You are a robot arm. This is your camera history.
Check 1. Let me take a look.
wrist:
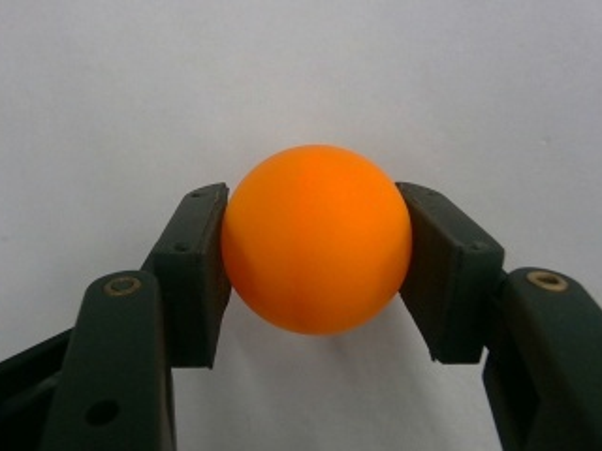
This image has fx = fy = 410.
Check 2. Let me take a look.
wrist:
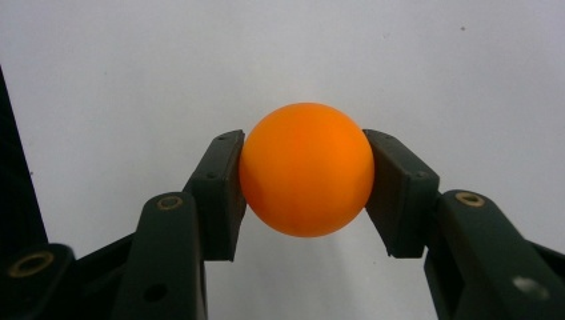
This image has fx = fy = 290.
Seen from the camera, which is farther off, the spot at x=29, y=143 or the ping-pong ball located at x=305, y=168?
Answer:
the spot at x=29, y=143
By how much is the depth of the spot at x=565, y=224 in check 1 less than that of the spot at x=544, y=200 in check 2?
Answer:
3.6 centimetres
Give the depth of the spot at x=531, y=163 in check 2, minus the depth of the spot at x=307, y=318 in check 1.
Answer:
7.6 centimetres
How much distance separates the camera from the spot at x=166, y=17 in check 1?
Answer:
approx. 13.4 centimetres
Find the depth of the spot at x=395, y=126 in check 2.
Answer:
approx. 17.2 centimetres
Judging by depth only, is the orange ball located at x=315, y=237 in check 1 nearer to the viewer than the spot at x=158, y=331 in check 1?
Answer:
no
